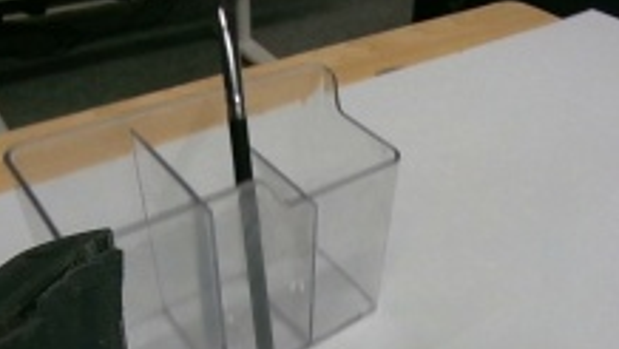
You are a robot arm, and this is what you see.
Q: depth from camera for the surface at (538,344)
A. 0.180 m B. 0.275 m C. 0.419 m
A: B.
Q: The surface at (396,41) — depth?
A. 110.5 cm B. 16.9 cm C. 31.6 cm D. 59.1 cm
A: D.
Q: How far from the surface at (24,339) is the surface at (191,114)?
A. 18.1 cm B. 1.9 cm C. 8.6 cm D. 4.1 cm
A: A.
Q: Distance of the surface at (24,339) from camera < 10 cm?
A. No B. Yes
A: B.
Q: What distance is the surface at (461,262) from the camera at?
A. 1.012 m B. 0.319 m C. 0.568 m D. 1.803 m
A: B.
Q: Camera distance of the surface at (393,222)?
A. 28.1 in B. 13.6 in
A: B.
